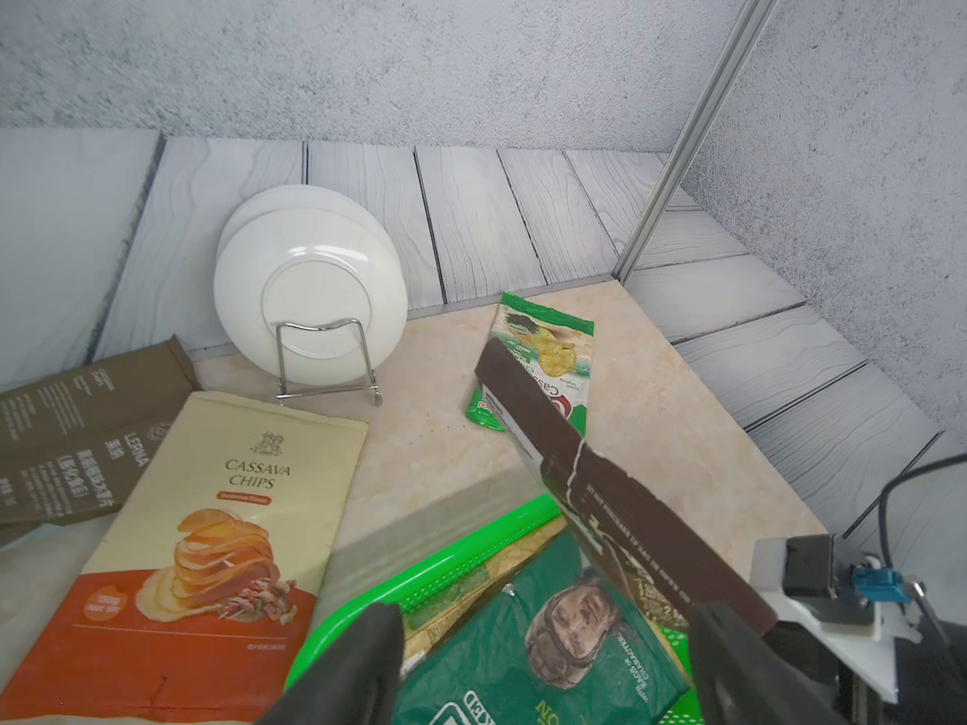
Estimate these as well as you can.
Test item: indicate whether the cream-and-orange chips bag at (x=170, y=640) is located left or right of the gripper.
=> Left.
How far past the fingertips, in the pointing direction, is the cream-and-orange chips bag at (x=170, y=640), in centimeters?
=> Roughly 15.0 cm.
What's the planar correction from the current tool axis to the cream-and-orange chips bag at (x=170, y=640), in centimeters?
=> 30.5 cm to the left, 24.6 cm down.
